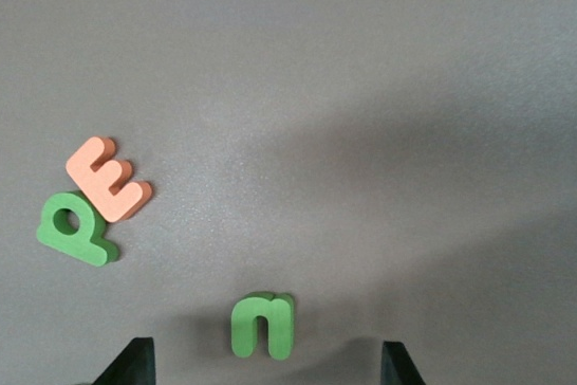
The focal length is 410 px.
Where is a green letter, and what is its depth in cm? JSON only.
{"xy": [275, 308], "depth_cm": 15.5}
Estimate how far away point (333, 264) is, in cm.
15.9
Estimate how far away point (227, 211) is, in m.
0.163
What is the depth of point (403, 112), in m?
0.151
